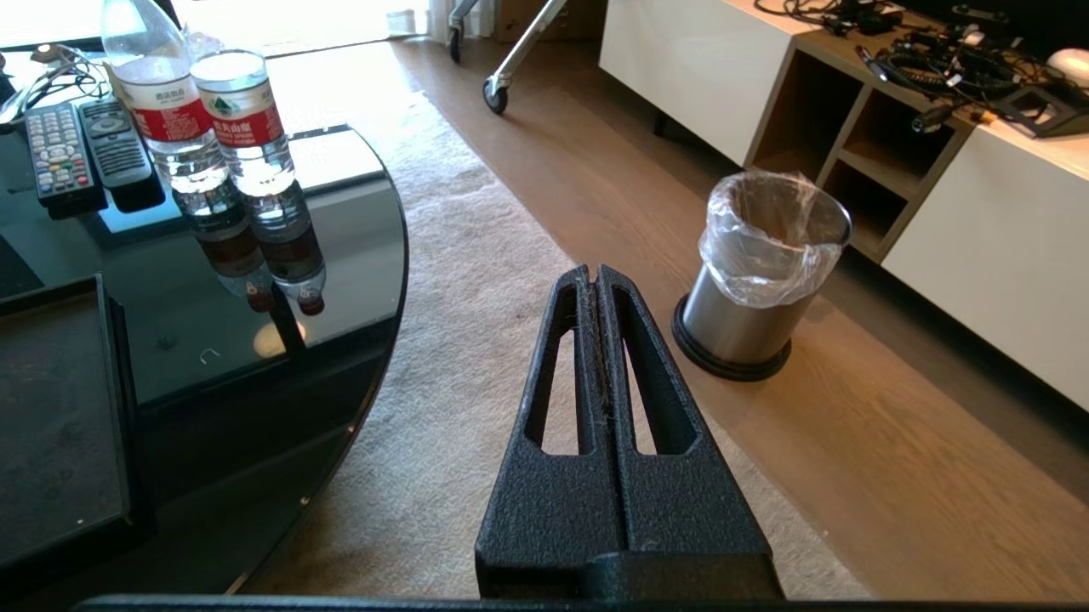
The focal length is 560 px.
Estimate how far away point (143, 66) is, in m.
0.468
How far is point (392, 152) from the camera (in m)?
1.449
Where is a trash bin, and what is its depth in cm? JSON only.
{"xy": [746, 279], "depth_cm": 83.0}
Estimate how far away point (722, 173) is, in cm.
149.0
